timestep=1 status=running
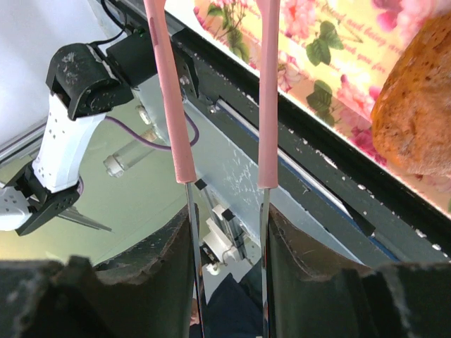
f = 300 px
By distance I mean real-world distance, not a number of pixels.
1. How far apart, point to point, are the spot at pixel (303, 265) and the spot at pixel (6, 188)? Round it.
approximately 61 centimeters
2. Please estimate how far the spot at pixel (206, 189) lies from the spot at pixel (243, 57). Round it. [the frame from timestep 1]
approximately 63 centimeters
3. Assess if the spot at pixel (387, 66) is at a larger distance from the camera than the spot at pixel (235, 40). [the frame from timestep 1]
no
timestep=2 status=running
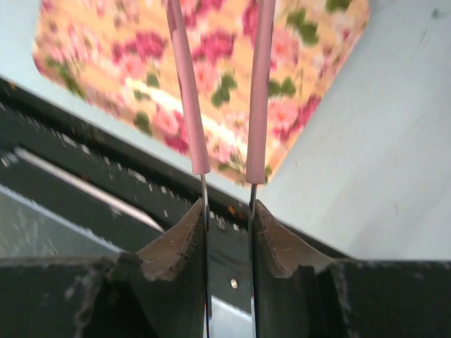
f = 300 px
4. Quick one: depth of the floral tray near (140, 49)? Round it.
approximately 32 centimeters
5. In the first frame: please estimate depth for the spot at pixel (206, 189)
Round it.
approximately 86 centimeters
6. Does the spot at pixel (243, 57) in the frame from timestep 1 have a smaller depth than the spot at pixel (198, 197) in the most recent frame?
yes
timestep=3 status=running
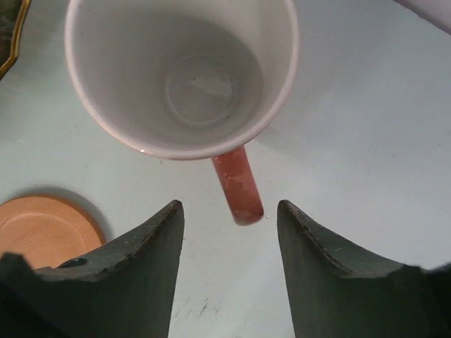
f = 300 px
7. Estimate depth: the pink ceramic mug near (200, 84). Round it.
approximately 21 centimeters
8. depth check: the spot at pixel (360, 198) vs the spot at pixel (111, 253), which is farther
the spot at pixel (360, 198)
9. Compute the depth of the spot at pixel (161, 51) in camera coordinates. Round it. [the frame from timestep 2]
approximately 31 centimeters
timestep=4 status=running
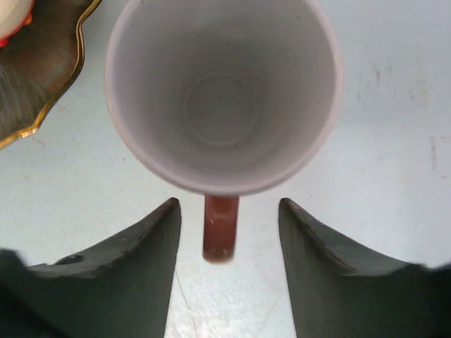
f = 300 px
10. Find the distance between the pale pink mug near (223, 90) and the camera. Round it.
approximately 19 centimeters
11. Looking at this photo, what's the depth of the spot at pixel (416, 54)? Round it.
approximately 22 centimeters
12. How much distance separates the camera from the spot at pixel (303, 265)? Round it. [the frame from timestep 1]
approximately 7 centimeters
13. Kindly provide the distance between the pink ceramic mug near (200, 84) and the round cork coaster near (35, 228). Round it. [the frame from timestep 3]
approximately 15 centimeters
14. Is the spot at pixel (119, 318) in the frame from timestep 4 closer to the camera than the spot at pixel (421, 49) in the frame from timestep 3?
yes
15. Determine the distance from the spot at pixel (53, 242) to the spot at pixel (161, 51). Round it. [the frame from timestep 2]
approximately 32 centimeters
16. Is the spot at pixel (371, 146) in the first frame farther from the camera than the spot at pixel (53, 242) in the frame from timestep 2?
no
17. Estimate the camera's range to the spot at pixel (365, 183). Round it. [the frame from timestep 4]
approximately 22 centimeters
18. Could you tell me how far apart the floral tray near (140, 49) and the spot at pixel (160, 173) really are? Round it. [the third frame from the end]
approximately 14 centimeters
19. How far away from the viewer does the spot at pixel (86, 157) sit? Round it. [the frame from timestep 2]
approximately 38 centimeters
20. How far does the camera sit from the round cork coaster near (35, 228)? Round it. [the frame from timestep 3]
approximately 21 centimeters
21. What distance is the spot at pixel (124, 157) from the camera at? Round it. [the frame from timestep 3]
approximately 21 centimeters
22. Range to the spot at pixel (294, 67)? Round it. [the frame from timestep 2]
approximately 29 centimeters
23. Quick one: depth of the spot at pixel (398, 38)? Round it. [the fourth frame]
approximately 22 centimeters
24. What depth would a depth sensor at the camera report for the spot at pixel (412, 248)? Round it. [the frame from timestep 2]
approximately 34 centimeters
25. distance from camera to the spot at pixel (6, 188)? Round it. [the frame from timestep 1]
approximately 53 centimeters
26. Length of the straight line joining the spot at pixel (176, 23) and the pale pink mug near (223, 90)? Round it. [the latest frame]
approximately 8 centimeters
